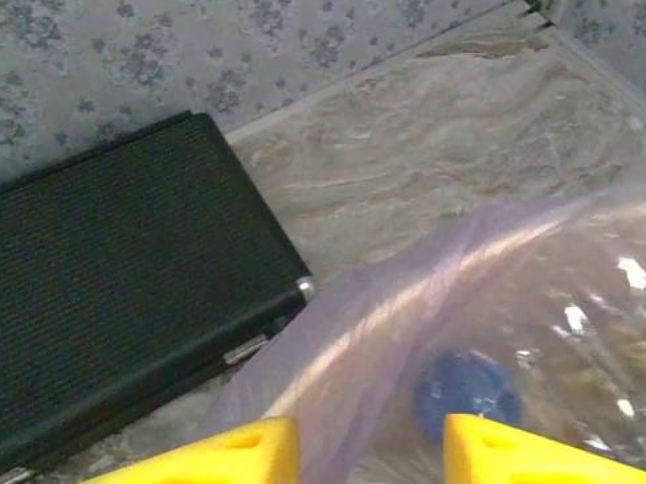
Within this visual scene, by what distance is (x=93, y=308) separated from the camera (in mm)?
362

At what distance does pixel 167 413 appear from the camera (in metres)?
0.388

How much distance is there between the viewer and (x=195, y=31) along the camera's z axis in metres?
0.433

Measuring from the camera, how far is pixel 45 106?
412mm

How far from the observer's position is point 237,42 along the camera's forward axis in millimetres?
464

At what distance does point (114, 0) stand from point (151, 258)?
185mm

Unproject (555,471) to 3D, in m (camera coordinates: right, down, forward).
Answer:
(0.031, 0.031, 0.067)

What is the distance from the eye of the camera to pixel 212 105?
502mm

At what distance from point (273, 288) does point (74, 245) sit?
0.149 m

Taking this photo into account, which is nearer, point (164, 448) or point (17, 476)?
point (17, 476)

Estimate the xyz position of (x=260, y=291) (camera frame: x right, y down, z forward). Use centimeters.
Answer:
(-4.3, 3.4, 36.5)

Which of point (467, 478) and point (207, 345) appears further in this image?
point (207, 345)

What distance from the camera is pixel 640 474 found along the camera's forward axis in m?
0.064

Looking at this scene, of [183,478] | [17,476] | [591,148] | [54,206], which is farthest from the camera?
[591,148]

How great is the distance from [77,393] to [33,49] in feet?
0.778

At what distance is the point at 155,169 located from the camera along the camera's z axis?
0.417 meters

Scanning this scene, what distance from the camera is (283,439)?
8.2 cm

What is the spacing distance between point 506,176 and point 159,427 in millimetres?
370

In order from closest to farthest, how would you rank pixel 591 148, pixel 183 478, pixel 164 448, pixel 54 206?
pixel 183 478 → pixel 164 448 → pixel 54 206 → pixel 591 148

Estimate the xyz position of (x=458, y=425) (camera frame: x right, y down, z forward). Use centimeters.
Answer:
(2.2, 3.0, 8.2)

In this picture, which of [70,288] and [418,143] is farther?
[418,143]

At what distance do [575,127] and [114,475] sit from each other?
550mm

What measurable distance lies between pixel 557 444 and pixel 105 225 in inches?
14.83
